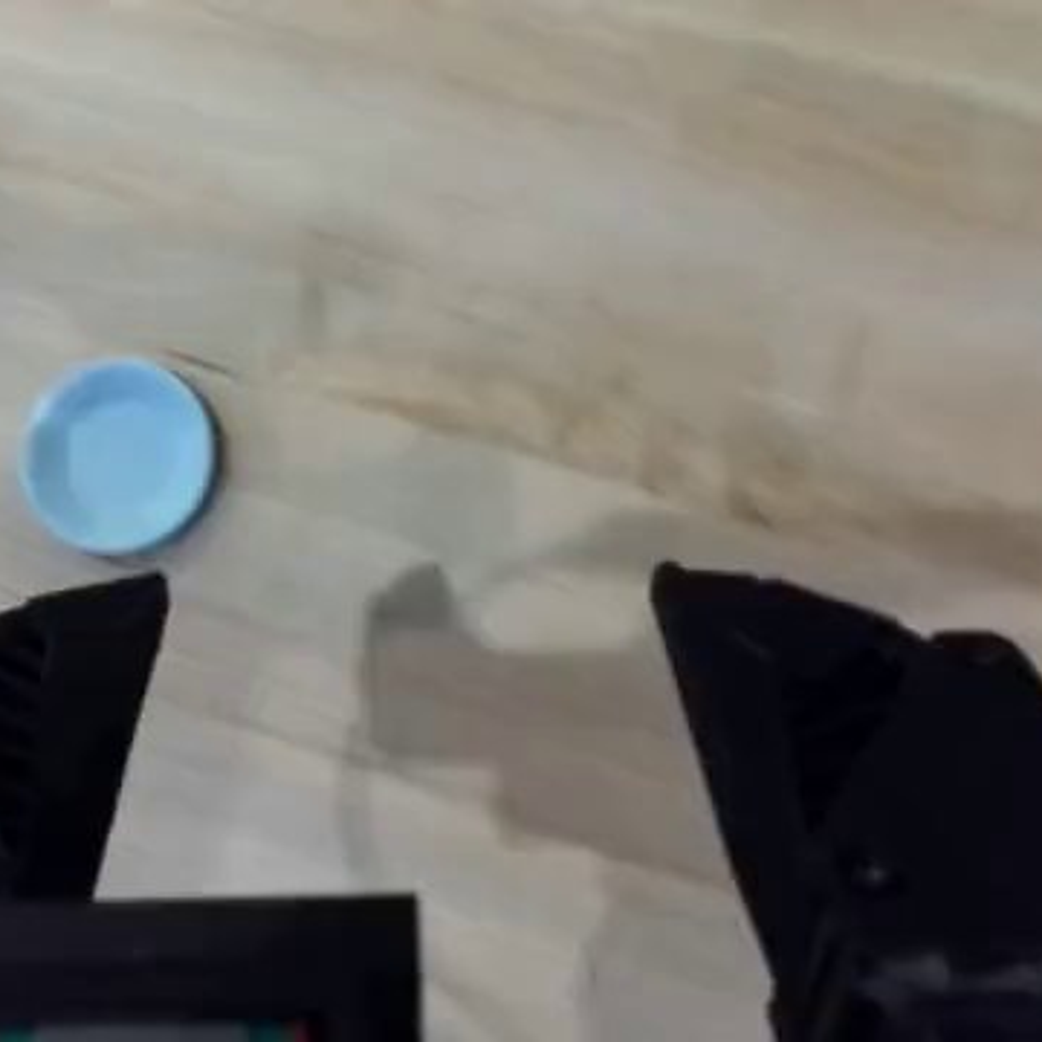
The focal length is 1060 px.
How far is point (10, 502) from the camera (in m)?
0.439
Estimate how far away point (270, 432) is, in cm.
42.7
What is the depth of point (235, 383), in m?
0.431
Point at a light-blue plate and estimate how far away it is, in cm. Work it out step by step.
Position in the image: (120, 464)
Edges: (21, 457), (215, 457)
Span in pixels = 215 - 21 = 194 px
Physical span ≈ 8.0 cm
Distance from the camera = focal length * physical span / span in pixels = 1060 * 8.0 / 194 = 43.7 cm
